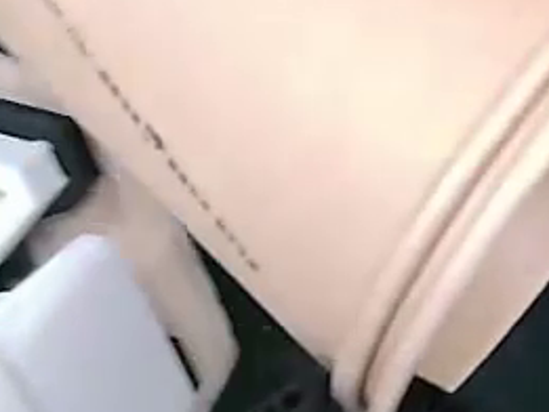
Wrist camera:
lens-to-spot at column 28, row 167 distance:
8 in.
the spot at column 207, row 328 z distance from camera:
8 in.
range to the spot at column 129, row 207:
8 in.
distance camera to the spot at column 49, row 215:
8 in.
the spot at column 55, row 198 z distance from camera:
8 in.
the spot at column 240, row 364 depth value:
8 in.
